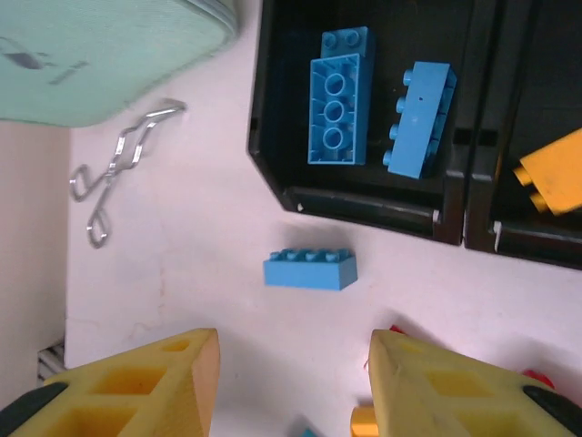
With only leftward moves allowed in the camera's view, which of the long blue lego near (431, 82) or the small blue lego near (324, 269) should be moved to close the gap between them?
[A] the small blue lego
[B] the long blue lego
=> B
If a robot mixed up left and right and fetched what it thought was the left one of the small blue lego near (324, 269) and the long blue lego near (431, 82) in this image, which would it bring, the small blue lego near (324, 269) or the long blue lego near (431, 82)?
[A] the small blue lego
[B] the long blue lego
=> B
